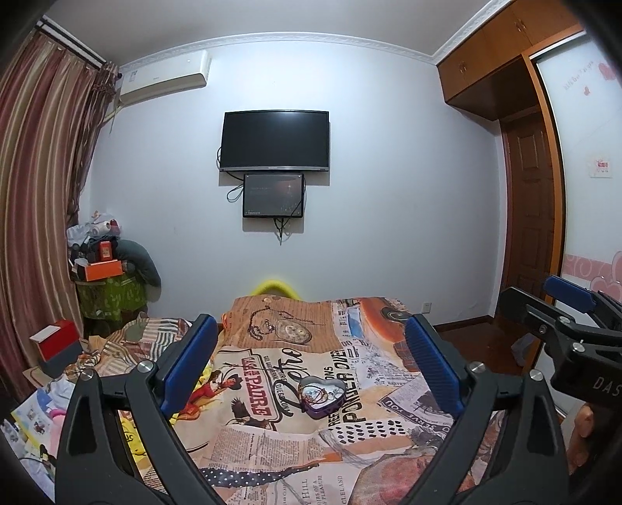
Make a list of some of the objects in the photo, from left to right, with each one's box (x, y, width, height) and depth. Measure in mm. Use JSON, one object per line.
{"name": "white air conditioner", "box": [120, 50, 91, 56], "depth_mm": 1224}
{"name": "black wall-mounted television", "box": [220, 110, 110, 61], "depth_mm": 1442}
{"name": "small black monitor", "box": [243, 172, 61, 46], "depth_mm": 1497}
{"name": "yellow chair", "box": [250, 279, 50, 21], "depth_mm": 1617}
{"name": "heart-shaped tin box", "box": [298, 376, 49, 43], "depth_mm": 418}

